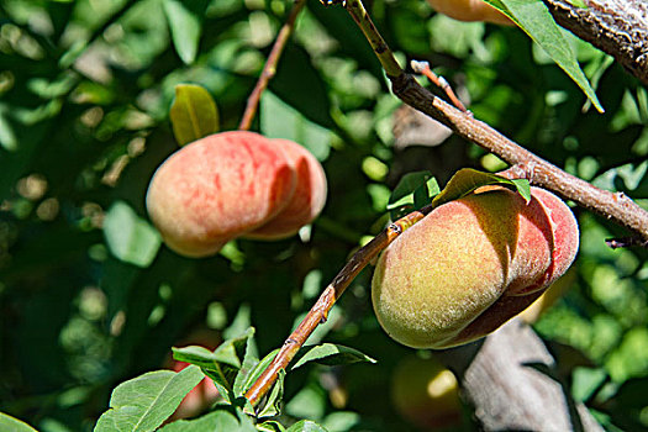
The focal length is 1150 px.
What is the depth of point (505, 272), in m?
0.349
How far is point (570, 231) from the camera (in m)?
0.365
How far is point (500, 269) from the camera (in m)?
0.347
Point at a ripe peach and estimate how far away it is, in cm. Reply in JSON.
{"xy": [473, 265], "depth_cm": 34.6}
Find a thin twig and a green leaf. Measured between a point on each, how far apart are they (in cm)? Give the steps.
Thin twig: pixel (330, 301), depth ≈ 33.8 cm
Green leaf: pixel (475, 182), depth ≈ 35.6 cm
Offset across the image ≈ 5.8 cm
Depth offset = 35.6 - 33.8 = 1.8 cm
Straight-line distance = √(offset across the image² + depth offset²) = √(5.8² + 1.8²) = 6.1 cm
